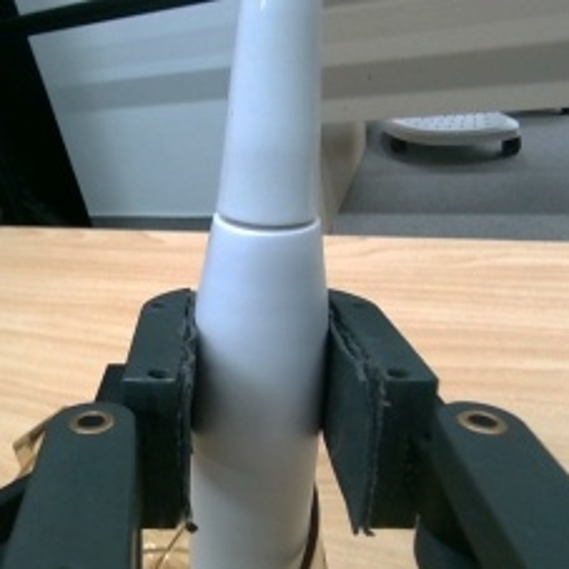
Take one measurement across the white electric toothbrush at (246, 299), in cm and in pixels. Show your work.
Actual size ≈ 2.1 cm
Edges: (196, 298), (326, 303)
Apparent size = √((326 - 196)² + (303 - 298)²) = 130 px
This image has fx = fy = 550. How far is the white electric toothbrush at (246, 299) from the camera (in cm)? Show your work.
Distance = focal length × actual size / apparent size = 550 × 2.1 / 130 = 8.9 cm
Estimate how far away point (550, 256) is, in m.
0.315
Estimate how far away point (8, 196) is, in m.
1.378
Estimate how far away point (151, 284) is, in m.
0.389
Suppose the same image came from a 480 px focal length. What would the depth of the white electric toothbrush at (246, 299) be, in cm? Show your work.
Distance = focal length × actual size / apparent size = 480 × 2.1 / 130 = 7.8 cm
